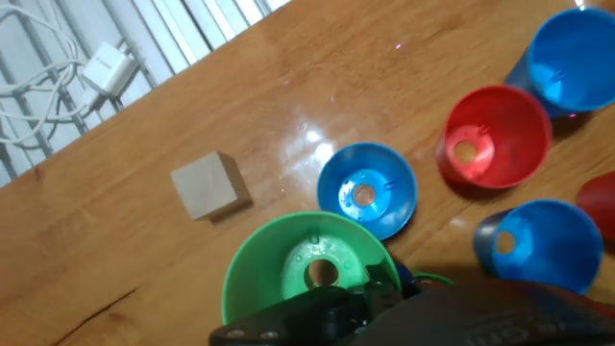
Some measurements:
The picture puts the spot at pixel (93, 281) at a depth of 44.6 cm.
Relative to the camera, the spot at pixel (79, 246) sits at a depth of 45.0 cm.
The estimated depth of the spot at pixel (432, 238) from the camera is 41.6 cm.
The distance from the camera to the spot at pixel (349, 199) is 42.3 cm.
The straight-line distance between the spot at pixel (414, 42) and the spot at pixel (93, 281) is 40.2 cm.
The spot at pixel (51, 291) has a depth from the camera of 45.0 cm.
